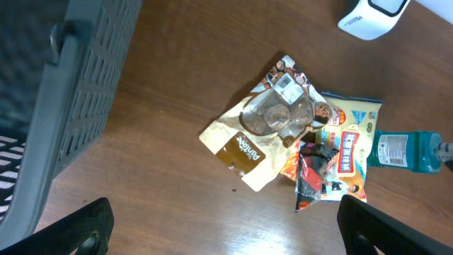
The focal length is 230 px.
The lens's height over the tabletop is 43 cm.
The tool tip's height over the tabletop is 34 cm.
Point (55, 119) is 28 cm above the tabletop.
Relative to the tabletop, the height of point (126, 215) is 0 cm.
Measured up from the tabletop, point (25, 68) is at 4 cm.
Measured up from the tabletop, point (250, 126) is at 3 cm.
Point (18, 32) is 4 cm above the tabletop.
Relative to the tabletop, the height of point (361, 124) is 4 cm.
